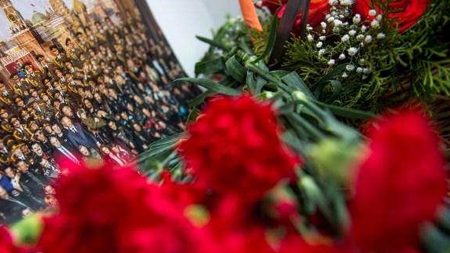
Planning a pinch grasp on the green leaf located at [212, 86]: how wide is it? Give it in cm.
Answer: 0.7 centimetres
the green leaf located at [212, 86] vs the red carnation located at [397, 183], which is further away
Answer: the green leaf
